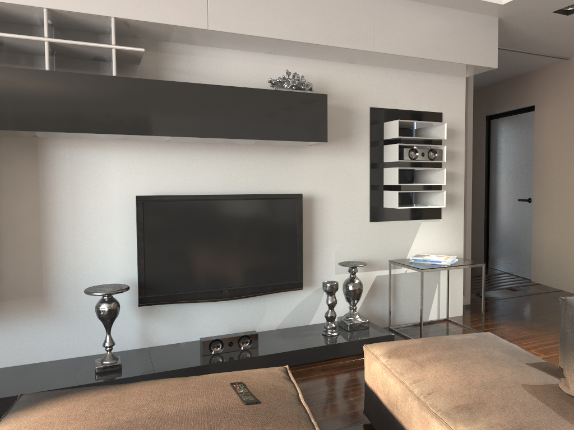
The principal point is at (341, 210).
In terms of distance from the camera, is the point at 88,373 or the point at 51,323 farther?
the point at 51,323

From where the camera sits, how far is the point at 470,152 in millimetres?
4708

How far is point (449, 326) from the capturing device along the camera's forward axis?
4.07 m

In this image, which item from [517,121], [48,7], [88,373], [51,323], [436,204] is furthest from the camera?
[517,121]

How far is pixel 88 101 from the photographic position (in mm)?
2668

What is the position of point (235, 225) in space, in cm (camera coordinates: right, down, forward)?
(-71, 11, 331)

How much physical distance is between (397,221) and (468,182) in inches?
42.4

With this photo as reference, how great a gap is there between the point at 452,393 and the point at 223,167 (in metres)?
2.21

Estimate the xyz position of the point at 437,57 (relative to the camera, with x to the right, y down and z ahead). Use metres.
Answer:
(0.72, -1.13, 3.67)

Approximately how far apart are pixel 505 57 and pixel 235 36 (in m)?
3.24

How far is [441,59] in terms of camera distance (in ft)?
12.1

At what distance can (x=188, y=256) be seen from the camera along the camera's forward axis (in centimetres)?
319

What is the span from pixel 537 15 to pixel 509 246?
3.26 m

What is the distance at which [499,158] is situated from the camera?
6560 mm

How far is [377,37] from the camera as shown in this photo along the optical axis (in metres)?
3.44

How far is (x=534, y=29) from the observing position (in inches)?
167

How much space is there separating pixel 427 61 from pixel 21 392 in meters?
3.30

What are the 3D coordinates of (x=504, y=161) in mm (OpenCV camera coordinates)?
(2134, -637, 6455)

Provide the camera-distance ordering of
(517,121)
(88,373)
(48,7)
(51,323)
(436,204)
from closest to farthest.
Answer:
1. (48,7)
2. (88,373)
3. (51,323)
4. (436,204)
5. (517,121)

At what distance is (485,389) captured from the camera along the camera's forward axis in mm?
1829

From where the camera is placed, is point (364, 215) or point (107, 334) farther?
point (364, 215)

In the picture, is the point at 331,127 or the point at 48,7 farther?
the point at 331,127

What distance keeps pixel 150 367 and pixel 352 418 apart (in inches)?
48.8
